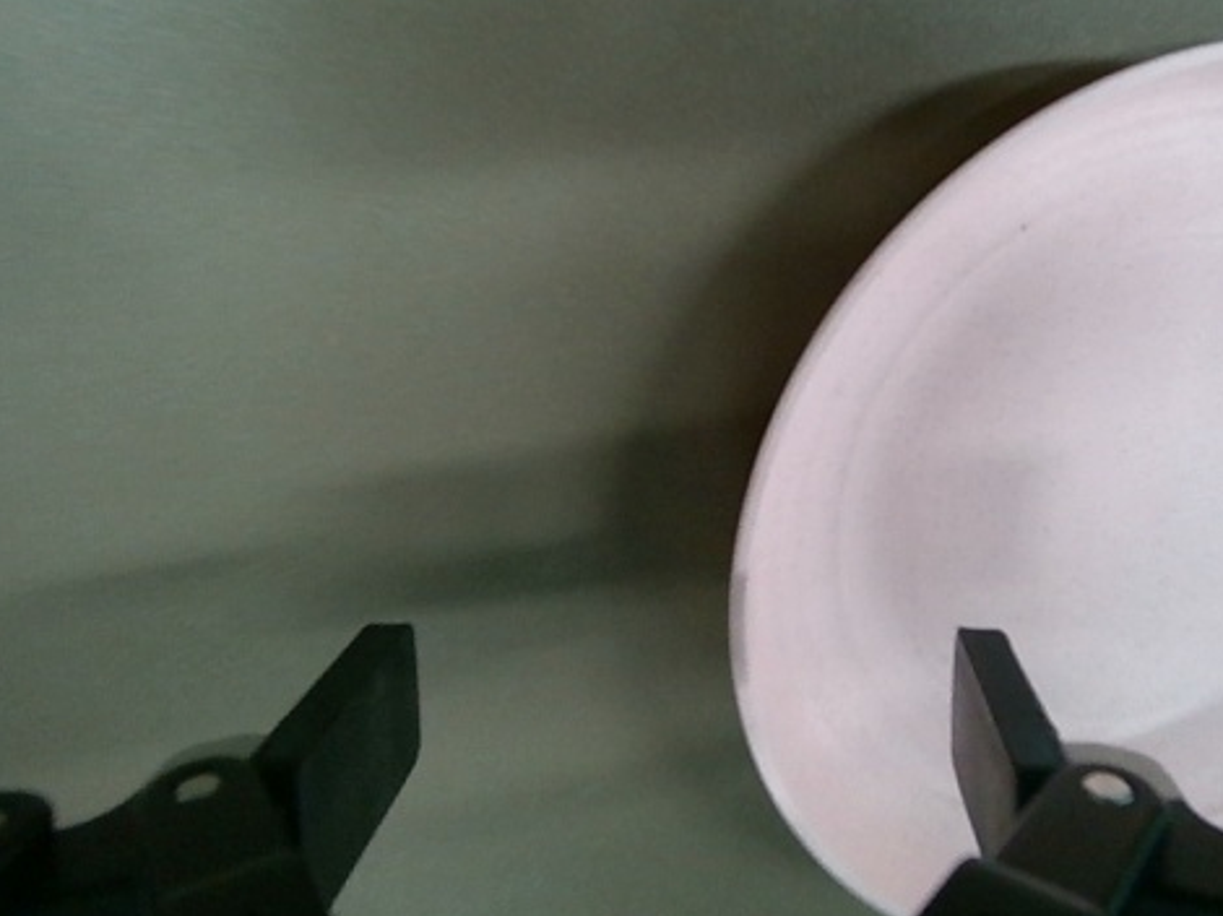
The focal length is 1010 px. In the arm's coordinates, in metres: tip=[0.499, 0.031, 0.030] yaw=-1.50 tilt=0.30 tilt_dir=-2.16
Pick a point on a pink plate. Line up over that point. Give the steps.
Pink plate: pixel (1193, 402)
Spot straight below the gripper: (650, 583)
Gap right in the image: about 0.114 m
Gap up in the image: about 0.028 m
Image right, in the arm's axes = (cos(yaw), sin(yaw)) = (cos(-1.50), sin(-1.50)) = (0.071, -0.997)
Image up, in the arm's axes = (-sin(yaw), cos(yaw)) = (0.997, 0.071)
Move = gap right * image right + gap up * image up = 0.114 * (0.071, -0.997) + 0.028 * (0.997, 0.071) = (0.036, -0.112) m
Goal = tip + move = (0.499, 0.031) + (0.036, -0.112) = (0.535, -0.081) m
Length of the move = sqrt(0.036^2 + (-0.112)^2) = 0.118 m
Lined up before the move (within 0.02 m)? 0.118 >= 0.02, so no
